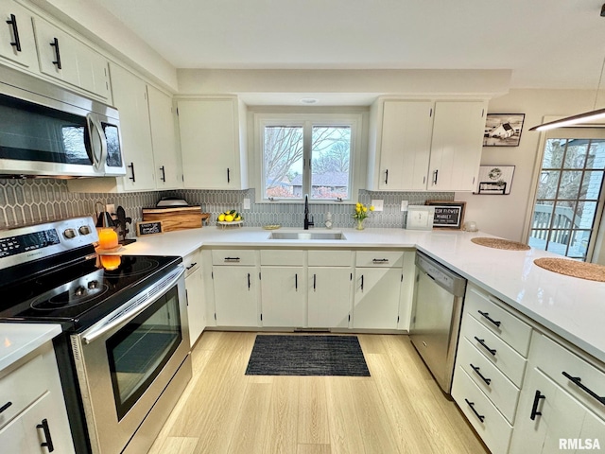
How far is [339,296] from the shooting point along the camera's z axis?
2.30m

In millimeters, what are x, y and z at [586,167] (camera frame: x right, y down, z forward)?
(3167, -659, 2791)

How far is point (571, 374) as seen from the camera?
3.04ft

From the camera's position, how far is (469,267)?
157cm

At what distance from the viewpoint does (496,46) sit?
1819 mm

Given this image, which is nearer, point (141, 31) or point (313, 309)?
point (141, 31)

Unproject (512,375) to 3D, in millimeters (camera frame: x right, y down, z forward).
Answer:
(1002, 705, 1192)

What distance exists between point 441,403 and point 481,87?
2572 millimetres

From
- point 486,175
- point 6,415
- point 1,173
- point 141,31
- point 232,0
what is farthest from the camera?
point 486,175

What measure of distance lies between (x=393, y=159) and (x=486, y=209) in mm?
1315

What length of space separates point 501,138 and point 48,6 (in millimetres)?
3626

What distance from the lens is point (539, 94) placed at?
8.54ft

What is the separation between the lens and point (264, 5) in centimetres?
142

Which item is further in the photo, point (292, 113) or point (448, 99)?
point (292, 113)

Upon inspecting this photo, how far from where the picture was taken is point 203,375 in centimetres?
192

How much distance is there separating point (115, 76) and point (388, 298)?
271cm

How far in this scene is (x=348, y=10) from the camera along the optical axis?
1.46 m

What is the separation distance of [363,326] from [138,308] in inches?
73.8

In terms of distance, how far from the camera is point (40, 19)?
1.19 meters

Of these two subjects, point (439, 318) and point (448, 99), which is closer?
point (439, 318)

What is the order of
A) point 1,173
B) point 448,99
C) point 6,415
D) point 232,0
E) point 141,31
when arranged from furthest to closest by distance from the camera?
point 448,99
point 141,31
point 232,0
point 1,173
point 6,415

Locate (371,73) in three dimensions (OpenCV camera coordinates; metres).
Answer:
(0.61, -1.37, 2.23)

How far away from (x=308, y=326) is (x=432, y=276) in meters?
1.19
